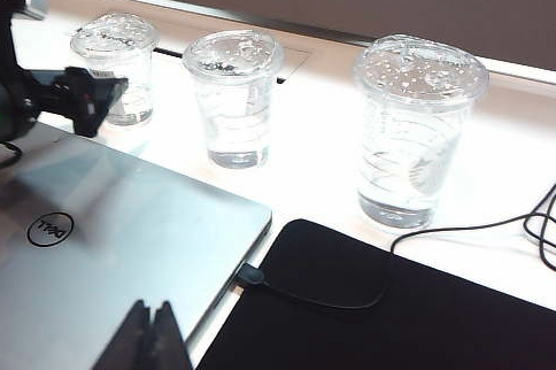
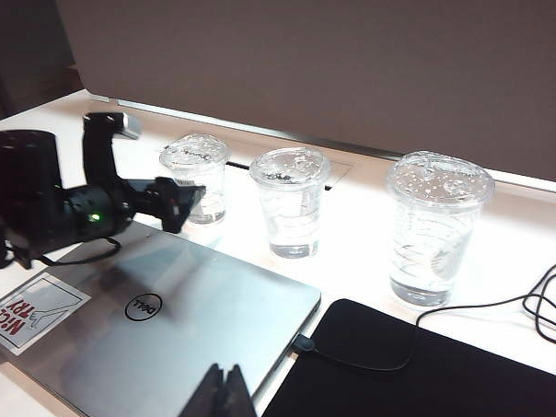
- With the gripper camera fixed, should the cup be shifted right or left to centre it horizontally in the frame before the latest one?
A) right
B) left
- B) left
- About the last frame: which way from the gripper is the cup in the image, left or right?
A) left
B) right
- B) right
